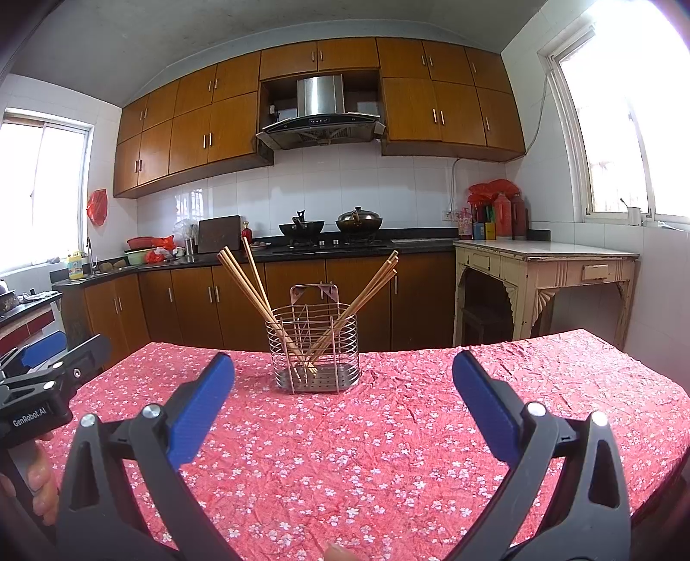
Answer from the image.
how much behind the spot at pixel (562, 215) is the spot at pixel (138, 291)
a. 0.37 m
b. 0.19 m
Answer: a
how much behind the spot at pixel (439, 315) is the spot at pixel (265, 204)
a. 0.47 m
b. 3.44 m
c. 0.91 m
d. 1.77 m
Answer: a
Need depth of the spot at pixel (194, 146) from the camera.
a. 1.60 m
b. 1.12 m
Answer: a
